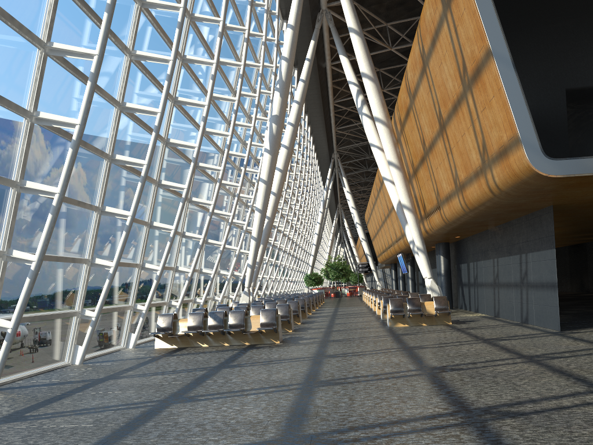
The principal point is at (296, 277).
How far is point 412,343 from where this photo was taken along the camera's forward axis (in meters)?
11.4

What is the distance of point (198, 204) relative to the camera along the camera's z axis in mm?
17170

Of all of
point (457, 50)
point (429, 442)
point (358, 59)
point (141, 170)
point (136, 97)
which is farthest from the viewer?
point (358, 59)

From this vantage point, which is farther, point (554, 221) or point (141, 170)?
point (554, 221)

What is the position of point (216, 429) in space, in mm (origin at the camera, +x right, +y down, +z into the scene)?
(-810, 1542, 5193)

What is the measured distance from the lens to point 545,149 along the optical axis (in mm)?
14433

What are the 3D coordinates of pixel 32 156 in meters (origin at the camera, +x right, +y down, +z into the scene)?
(-4.34, -2.00, 8.39)

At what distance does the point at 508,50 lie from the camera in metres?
8.87

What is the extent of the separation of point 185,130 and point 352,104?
107 feet

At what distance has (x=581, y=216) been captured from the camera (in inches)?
594

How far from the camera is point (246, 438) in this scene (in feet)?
15.8

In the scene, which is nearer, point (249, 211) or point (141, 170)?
point (141, 170)

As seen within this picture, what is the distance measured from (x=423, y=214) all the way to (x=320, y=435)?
15.9m

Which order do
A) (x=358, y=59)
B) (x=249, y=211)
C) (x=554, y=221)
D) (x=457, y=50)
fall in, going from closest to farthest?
(x=457, y=50)
(x=554, y=221)
(x=358, y=59)
(x=249, y=211)

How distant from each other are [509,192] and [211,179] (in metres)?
10.7

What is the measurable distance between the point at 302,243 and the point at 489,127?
35.7 metres

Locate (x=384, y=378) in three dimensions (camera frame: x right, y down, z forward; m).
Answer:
(1.28, 1.47, 7.45)

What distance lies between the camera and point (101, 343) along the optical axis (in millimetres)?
12228

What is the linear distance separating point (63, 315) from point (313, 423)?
693cm

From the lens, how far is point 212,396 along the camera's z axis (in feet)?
22.4

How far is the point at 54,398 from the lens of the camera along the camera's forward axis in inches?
285

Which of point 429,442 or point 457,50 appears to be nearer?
point 429,442

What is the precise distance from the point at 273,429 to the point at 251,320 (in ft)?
26.5
